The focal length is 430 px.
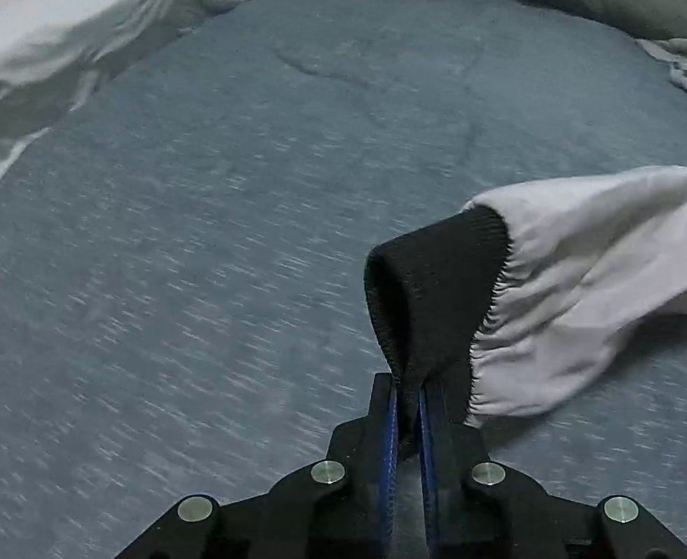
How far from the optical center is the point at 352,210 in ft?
1.024

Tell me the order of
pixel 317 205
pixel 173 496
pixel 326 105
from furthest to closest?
pixel 326 105, pixel 317 205, pixel 173 496

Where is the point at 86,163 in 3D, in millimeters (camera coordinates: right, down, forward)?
(-248, -106, 349)

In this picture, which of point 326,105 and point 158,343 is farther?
point 326,105

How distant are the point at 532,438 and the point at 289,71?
444mm

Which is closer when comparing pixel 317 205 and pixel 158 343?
pixel 158 343

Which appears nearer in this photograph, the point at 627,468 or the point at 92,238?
the point at 627,468

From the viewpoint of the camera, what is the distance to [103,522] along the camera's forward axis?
0.169 metres

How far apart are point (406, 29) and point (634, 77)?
0.368m

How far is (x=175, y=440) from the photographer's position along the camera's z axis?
0.203 metres

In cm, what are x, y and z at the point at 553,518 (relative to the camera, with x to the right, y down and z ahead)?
(3.4, 4.1, 5.9)

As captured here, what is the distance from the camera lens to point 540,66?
1.619ft

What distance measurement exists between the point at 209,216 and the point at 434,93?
277 mm

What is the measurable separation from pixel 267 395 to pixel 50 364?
0.145 metres

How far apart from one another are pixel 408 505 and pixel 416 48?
1.728 ft

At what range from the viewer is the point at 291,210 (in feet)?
1.021

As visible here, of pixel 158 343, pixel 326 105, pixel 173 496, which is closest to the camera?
pixel 173 496

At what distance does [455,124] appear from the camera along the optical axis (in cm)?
38.9

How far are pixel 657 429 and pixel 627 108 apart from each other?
17.20 inches

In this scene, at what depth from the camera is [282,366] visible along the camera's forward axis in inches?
9.23

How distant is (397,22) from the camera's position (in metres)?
0.571

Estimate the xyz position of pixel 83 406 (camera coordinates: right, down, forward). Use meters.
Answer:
(-0.152, 0.072, 0.208)

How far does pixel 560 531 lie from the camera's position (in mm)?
59
